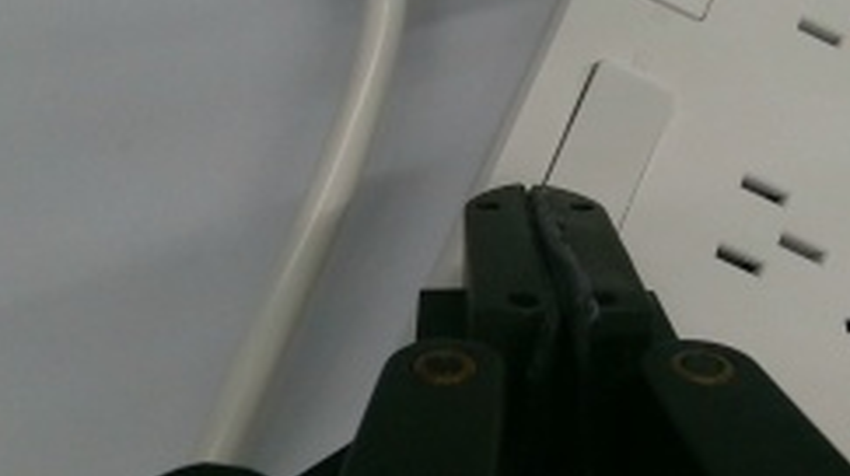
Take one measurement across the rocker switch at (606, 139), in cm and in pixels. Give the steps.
Physical span ≈ 1.4 cm
Opposite edges: (570, 123), (650, 159)
Span in pixels = √((650 − 570)² + (159 − 123)²) = 88 px
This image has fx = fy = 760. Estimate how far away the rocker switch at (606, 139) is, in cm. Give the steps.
Depth = focal length × physical span / span in pixels = 760 × 1.4 / 88 = 12.1 cm
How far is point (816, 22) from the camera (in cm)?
13.0
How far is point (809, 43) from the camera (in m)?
0.129
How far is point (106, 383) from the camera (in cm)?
12.7
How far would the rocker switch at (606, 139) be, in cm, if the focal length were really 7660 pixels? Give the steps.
Depth = focal length × physical span / span in pixels = 7660 × 1.4 / 88 = 121.9 cm
